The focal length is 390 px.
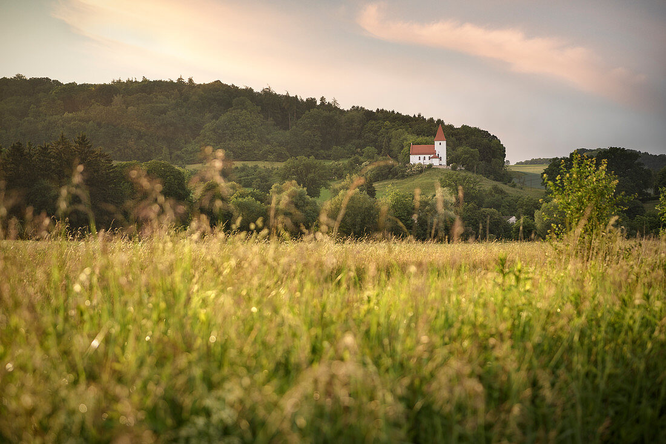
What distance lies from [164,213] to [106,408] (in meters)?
5.91

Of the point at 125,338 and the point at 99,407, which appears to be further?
the point at 125,338

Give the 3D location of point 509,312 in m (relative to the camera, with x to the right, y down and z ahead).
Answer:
(1.80, 0.92, 3.96)

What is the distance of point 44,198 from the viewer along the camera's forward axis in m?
35.1

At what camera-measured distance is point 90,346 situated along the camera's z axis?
2.77 m

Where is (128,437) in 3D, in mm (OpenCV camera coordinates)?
(-966, 1016, 1827)

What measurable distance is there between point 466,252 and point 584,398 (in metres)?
8.66

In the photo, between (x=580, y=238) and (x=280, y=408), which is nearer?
(x=280, y=408)

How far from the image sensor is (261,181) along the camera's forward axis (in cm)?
7738

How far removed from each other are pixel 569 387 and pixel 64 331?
3.95m

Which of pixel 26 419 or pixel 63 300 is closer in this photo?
pixel 26 419

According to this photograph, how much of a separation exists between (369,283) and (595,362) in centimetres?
238

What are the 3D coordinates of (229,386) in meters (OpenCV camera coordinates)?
(-0.53, 0.83, 1.97)

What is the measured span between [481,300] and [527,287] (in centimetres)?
66

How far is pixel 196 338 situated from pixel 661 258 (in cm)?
777

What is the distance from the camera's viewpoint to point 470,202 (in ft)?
214

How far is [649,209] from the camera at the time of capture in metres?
67.5

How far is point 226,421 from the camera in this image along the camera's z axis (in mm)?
2084

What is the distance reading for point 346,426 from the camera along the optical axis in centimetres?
230

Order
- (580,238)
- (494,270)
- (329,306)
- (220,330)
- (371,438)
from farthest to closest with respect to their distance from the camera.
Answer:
(580,238) > (494,270) > (329,306) > (220,330) > (371,438)

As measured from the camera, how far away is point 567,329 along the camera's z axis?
3611 mm

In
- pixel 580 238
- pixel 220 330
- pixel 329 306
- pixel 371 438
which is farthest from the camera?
pixel 580 238

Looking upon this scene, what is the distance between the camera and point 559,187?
1157 cm
